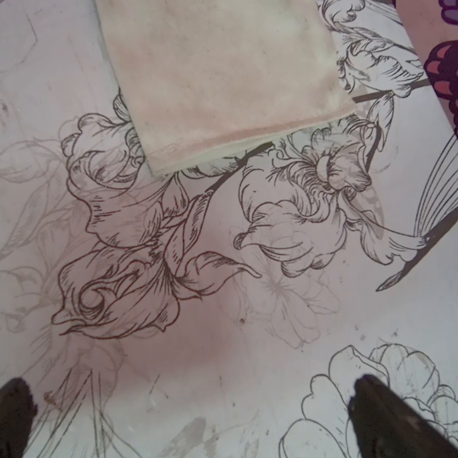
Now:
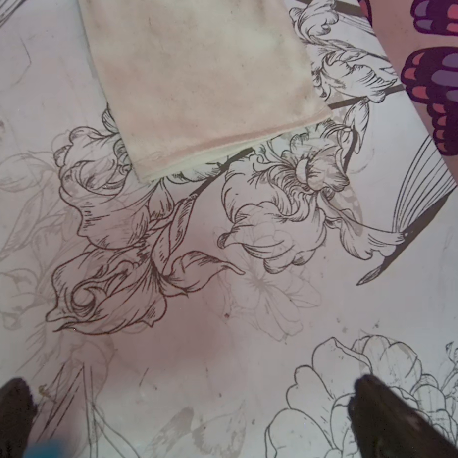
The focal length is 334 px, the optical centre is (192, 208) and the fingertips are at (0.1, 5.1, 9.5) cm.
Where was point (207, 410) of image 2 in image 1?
[220, 420]
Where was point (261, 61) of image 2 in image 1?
[284, 48]
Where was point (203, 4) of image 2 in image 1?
out of view
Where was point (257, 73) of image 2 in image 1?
[280, 61]
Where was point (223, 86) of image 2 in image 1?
[243, 74]
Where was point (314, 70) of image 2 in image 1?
[338, 59]
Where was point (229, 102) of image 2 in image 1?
[250, 92]
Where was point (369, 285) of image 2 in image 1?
[388, 291]
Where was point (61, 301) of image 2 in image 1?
[68, 302]
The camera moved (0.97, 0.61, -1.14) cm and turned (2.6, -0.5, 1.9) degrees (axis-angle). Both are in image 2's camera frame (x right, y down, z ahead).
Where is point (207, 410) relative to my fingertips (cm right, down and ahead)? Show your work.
In image 1: (220, 420)
Lens distortion: small
Corrected for the turn = (220, 420) rotated by (-2.6, 0.5, -1.9) degrees = (231, 441)
Disparity in y = 441 - 410 = 31 px
Pixels from centre = 441 - 208 = 233 px
Depth = (focal length · move down - pixels from centre · move ahead) / disparity = (334 · 0.61 - 233 · (-1.14)) / 31 = (203.74 - (-265.62)) / 31 = 469.36 / 31 = 15.1 cm
Right of the camera ≈ 0.7 cm
Down from the camera ≈ 8.5 cm
Offset = (right, down, depth) - fingertips = (0.7, 8.5, 15.1) - (0.1, 5.1, 9.5) = (0.6, 3.4, 5.6) cm
Is that point where the fingertips would close? no
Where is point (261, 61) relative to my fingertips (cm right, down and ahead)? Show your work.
In image 1: (284, 48)
Lens distortion: small
Corrected for the turn = (284, 48) rotated by (-2.6, 0.5, -1.9) degrees = (280, 63)
Disparity in x = 280 - 261 = 19 px
Pixels from centre = 280 - 192 = 88 px
Depth = (focal length · move right - pixels from centre · move ahead) / disparity = (334 · 0.97 - 88 · (-1.14)) / 19 = (323.98 - (-100.32)) / 19 = 424.3 / 19 = 22.3 cm
Right of the camera ≈ 4.6 cm
Down from the camera ≈ -9.2 cm
Offset = (right, down, depth) - fingertips = (4.6, -9.2, 22.3) - (0.1, 5.1, 9.5) = (4.5, -14.3, 12.8) cm
Is that point where the fingertips would close? no
